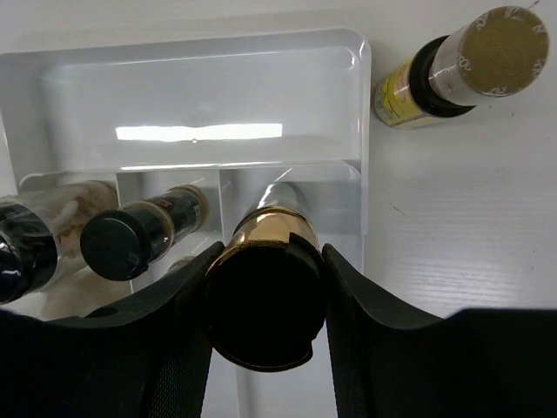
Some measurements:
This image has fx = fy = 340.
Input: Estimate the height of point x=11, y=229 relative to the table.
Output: It's 10.7cm up.
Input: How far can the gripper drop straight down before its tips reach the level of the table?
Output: The drop is 13.3cm.
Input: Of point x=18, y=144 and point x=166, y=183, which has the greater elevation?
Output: It's point x=18, y=144.
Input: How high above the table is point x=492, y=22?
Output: It's 15.0cm up.
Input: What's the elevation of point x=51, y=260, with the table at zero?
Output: It's 9.4cm up.
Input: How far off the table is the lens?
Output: The camera is at 27.3cm.
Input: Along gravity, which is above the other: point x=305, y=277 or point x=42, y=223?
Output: It's point x=305, y=277.
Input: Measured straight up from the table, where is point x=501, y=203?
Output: Its height is 0.0cm.
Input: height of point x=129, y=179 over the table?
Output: It's 1.6cm up.
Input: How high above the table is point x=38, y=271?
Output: It's 10.2cm up.
